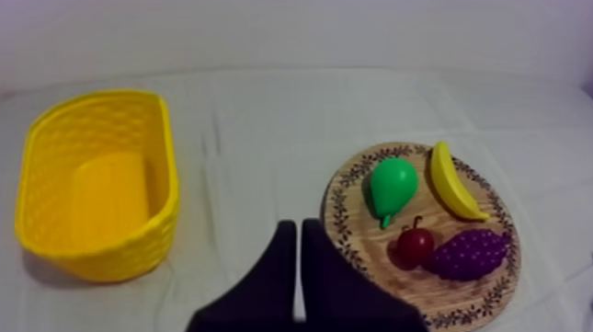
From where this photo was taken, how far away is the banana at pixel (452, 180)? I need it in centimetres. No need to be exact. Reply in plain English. From the viewpoint of this photo, the banana at pixel (452, 180) is 52 centimetres away.
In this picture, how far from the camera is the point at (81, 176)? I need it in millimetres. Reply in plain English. The point at (81, 176) lies at roughly 448 millimetres from the camera.
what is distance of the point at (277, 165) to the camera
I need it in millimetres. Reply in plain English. The point at (277, 165) lies at roughly 537 millimetres from the camera.
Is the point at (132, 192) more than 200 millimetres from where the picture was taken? yes
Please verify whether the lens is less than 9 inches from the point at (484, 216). no
